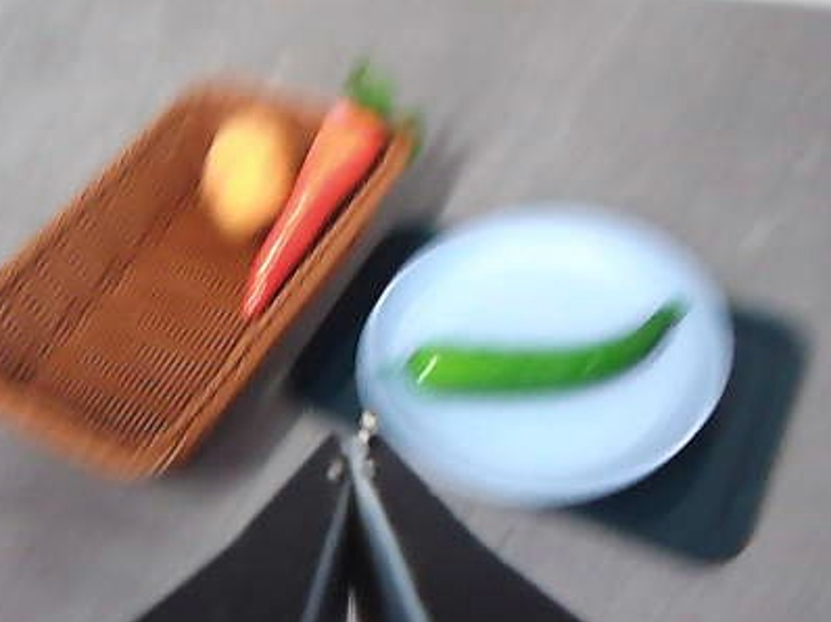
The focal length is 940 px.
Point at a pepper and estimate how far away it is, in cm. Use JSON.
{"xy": [441, 364], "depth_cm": 51.9}
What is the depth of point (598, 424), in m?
0.511
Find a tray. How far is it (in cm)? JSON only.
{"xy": [111, 343], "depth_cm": 59.2}
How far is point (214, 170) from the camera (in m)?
0.617
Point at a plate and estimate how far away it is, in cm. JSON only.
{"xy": [537, 274], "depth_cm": 58.4}
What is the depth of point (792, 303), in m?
0.549
